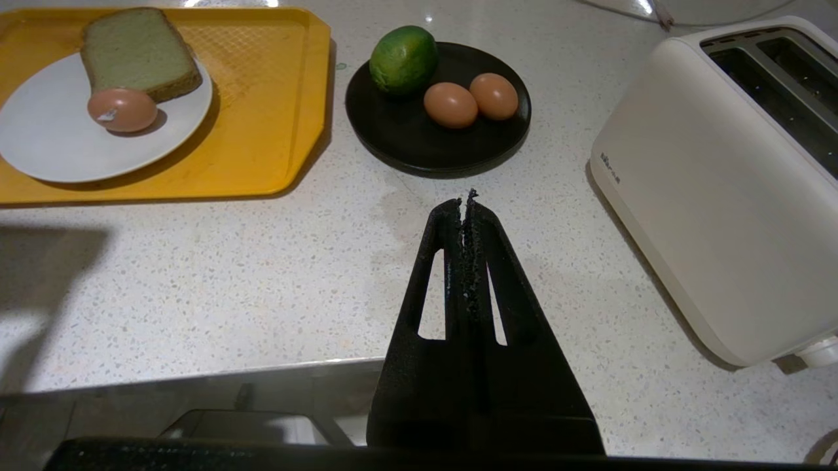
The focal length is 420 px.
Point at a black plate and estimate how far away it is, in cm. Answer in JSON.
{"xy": [432, 151], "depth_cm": 43.8}
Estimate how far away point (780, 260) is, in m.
0.26
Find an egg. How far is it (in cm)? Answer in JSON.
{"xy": [449, 100], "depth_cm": 42.8}
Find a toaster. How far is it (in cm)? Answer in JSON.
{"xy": [714, 152], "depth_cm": 28.6}
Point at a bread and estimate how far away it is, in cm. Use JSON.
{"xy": [135, 50], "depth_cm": 45.6}
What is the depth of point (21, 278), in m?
0.35
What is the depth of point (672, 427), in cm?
32.4
